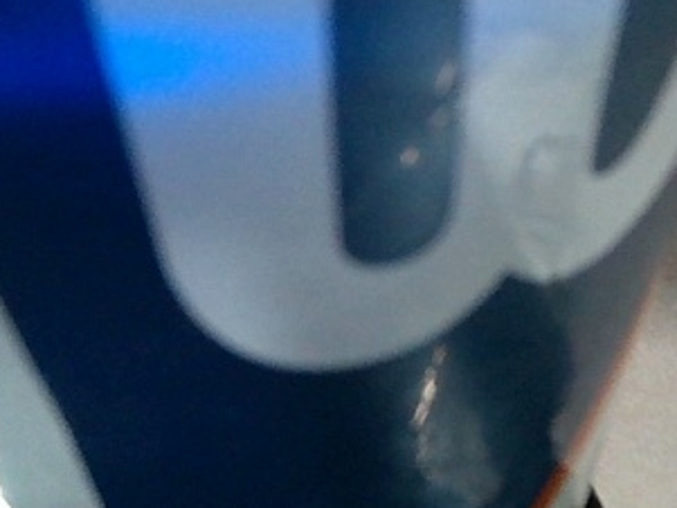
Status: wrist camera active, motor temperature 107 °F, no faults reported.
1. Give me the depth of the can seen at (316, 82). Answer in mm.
72
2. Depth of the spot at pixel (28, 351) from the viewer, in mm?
74
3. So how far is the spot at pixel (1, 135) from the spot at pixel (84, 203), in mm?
8
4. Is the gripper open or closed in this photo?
It cannot be determined from this photo whether the gripper is open or closed.
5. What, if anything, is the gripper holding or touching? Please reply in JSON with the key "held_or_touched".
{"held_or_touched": "cannot be determined"}
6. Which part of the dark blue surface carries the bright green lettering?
There is no bright green lettering; the large lettering on the dark blue surface is white or pale grey.
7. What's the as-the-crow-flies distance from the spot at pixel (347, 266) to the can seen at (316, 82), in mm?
16
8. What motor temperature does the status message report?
The status message reports a motor temperature of 107 °F.
